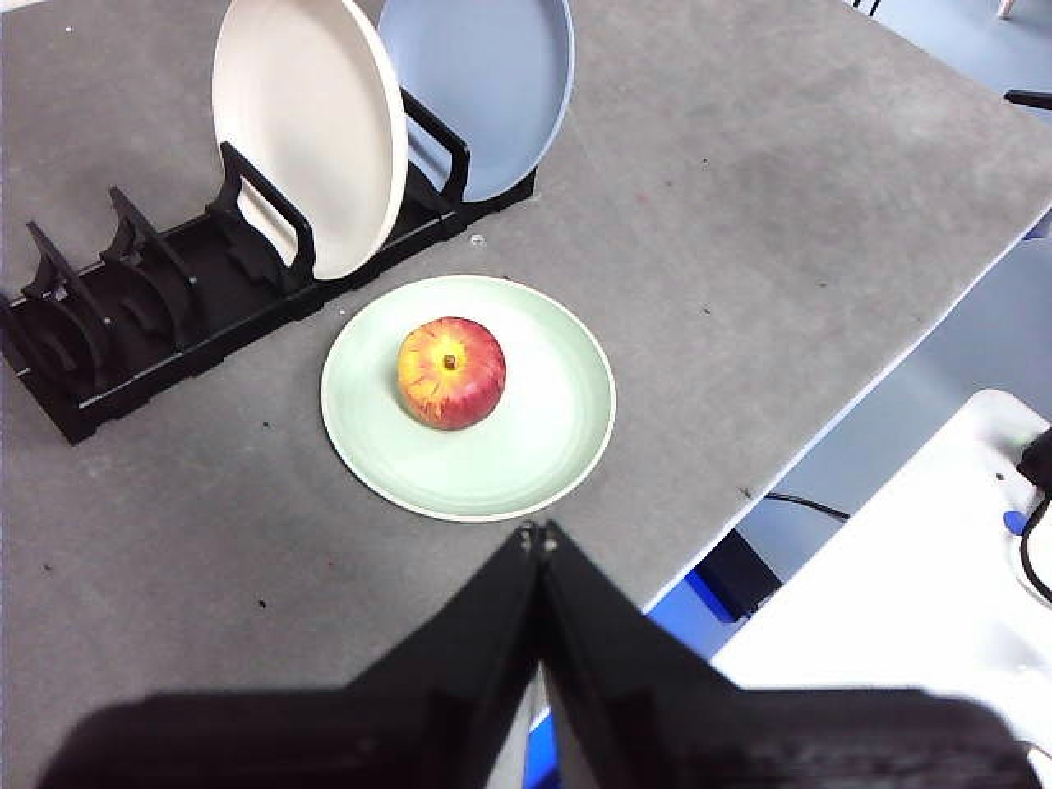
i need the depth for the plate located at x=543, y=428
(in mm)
521 millimeters.
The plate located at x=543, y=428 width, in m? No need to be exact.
0.20 meters.
